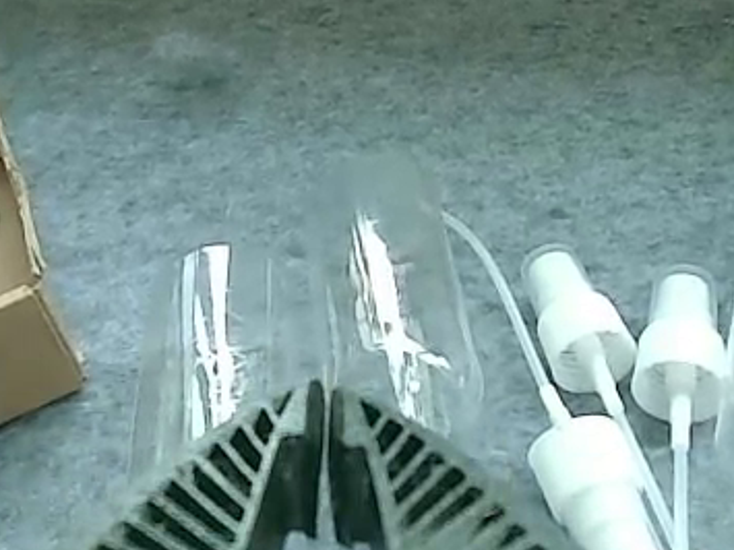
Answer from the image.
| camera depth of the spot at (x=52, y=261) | 0.326m |
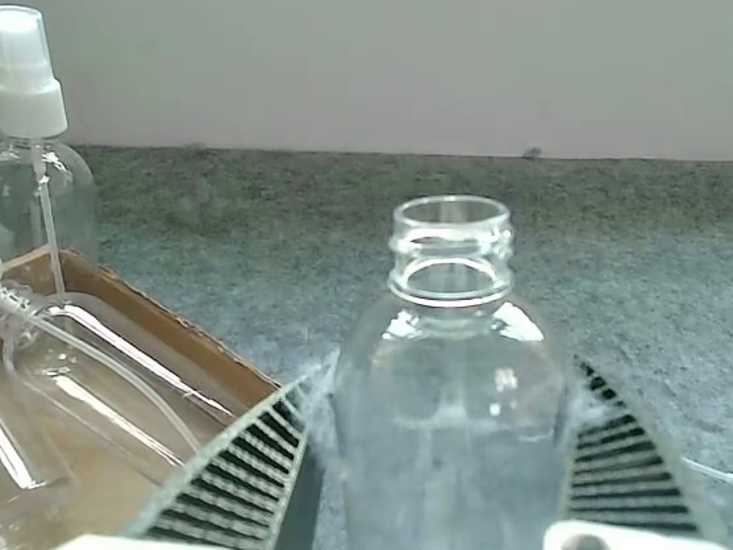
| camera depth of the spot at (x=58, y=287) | 0.253m |
